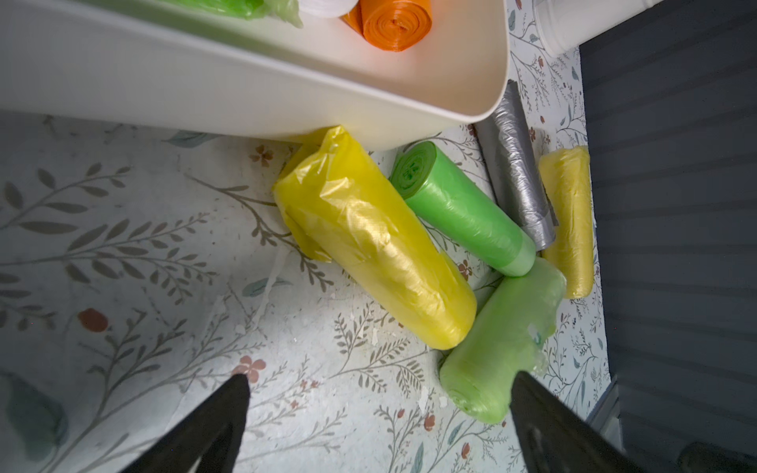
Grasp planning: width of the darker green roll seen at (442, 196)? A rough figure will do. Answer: ~4 centimetres.
